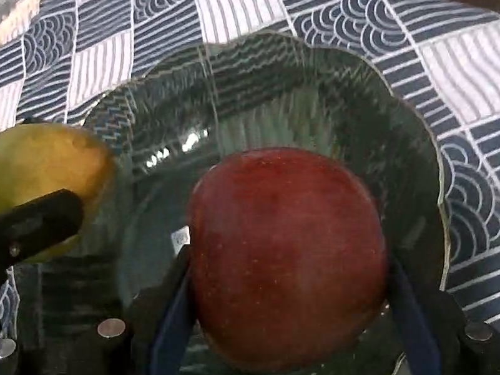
What's the distance to the red apple from the camera position?
(A) 87 mm
(B) 52 mm
Answer: (A) 87 mm
What gripper opening do I need for the red apple?
(A) 31 mm
(B) 52 mm
Answer: (B) 52 mm
